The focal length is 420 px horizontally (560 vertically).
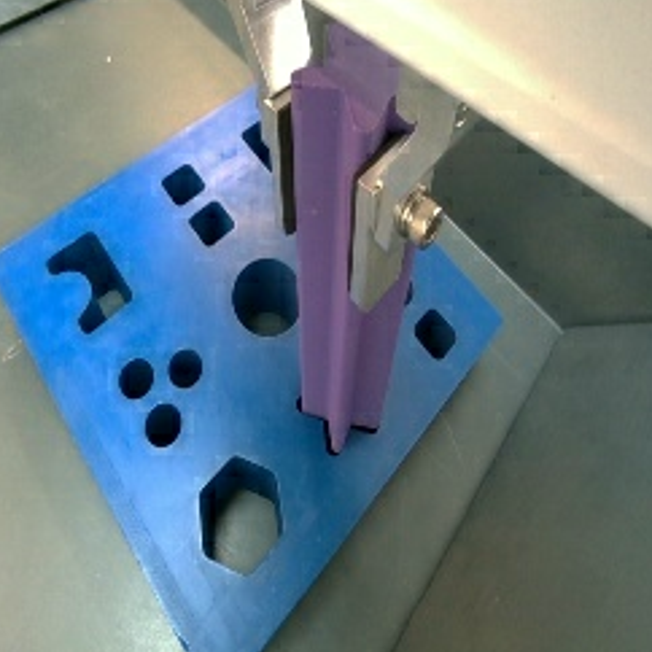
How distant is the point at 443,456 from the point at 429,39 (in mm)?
242

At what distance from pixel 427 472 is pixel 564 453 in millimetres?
82

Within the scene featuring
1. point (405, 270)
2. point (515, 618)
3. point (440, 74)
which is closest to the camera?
point (440, 74)

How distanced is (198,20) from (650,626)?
0.501 m

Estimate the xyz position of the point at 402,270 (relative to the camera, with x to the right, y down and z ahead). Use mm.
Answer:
(29, -15, 158)

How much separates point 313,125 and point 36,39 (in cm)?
42.0

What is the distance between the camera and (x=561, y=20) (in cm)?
6.1

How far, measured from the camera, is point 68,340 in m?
0.229

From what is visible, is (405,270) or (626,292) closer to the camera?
(405,270)

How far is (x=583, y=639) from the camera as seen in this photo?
0.605ft

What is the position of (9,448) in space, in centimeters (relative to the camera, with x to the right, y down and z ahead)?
(-19.4, 5.6, 25.0)

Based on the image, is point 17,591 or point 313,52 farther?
point 17,591

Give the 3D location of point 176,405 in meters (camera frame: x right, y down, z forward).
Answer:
(-0.080, 0.032, 0.222)

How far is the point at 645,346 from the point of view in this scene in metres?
0.275

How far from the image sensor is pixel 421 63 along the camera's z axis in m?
0.076

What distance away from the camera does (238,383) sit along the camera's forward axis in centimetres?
23.2

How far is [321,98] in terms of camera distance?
0.387ft

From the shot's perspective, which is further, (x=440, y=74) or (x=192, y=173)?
(x=192, y=173)

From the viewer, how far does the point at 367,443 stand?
0.749 feet

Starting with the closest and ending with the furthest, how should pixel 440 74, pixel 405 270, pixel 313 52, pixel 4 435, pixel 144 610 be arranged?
pixel 440 74 < pixel 313 52 < pixel 405 270 < pixel 144 610 < pixel 4 435

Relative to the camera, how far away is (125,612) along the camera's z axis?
22.5cm

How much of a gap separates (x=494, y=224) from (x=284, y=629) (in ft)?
0.897

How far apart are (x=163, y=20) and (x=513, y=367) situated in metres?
0.421
